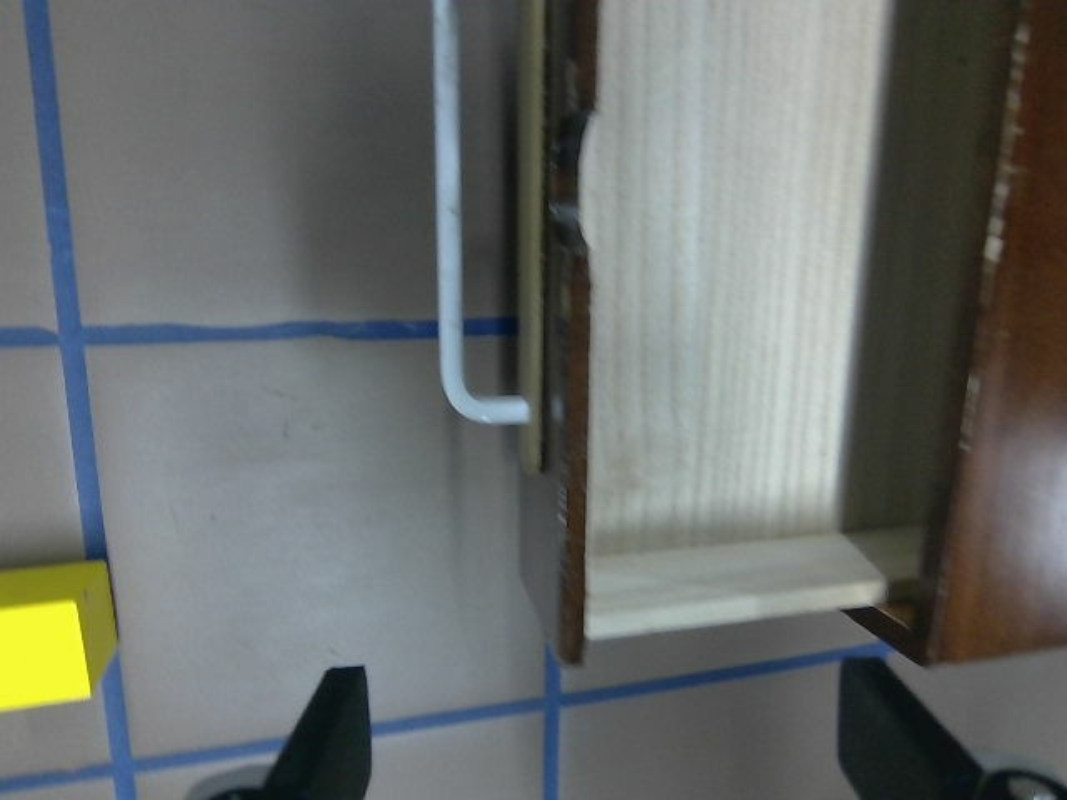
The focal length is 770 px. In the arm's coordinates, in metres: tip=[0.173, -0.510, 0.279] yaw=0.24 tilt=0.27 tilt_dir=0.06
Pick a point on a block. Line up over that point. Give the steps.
Block: at (57, 609)
Where the gripper would land: (429, 431)
Offset right in the image ~ -0.175 m
Offset up in the image ~ -0.059 m
Image right, in the arm's axes = (cos(yaw), sin(yaw)) = (cos(0.24), sin(0.24)) = (0.971, 0.238)
Image up, in the arm's axes = (-sin(yaw), cos(yaw)) = (-0.238, 0.971)
Move = offset right * image right + offset up * image up = -0.175 * (0.971, 0.238) + (-0.059) * (-0.238, 0.971) = (-0.156, -0.099) m
Goal = tip + move = (0.173, -0.510) + (-0.156, -0.099) = (0.017, -0.609) m
Distance to move = sqrt((-0.156)**2 + (-0.099)**2) = 0.185 m
Lined up to begin with (within 0.02 m)? 0.185 >= 0.02, so no
